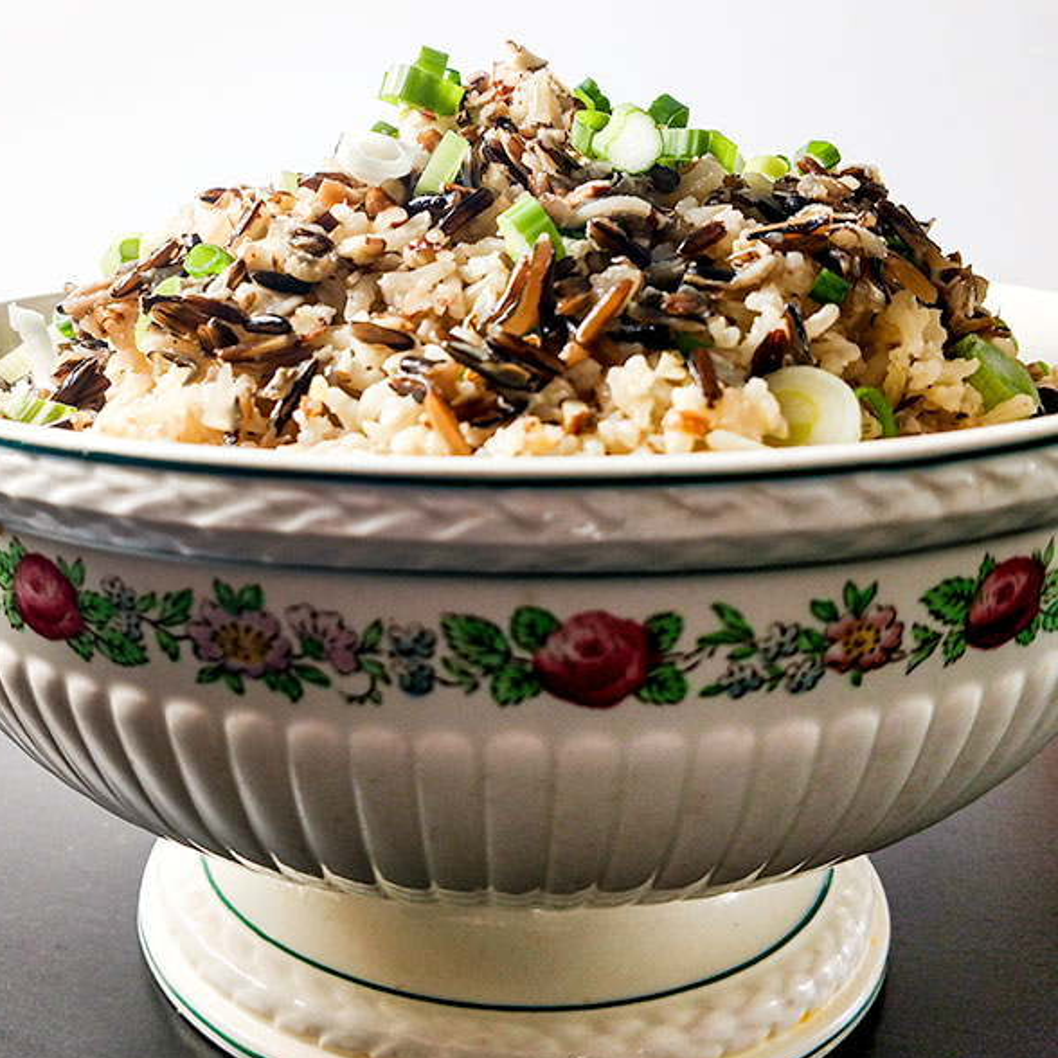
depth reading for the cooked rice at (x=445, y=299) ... 13.8 in
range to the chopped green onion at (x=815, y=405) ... 13.3 in
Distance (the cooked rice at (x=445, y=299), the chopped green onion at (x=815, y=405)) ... 2.5 in
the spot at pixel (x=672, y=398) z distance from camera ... 13.0 in
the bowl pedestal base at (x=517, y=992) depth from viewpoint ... 15.0 in
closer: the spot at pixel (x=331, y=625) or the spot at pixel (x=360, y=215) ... The spot at pixel (x=331, y=625)
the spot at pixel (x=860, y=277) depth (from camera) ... 14.2 in
